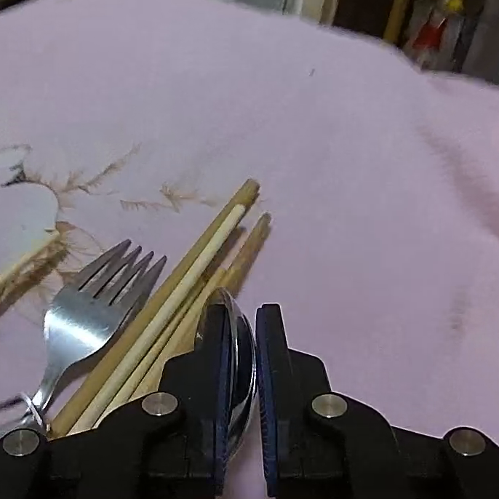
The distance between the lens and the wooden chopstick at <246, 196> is 20.2 centimetres.
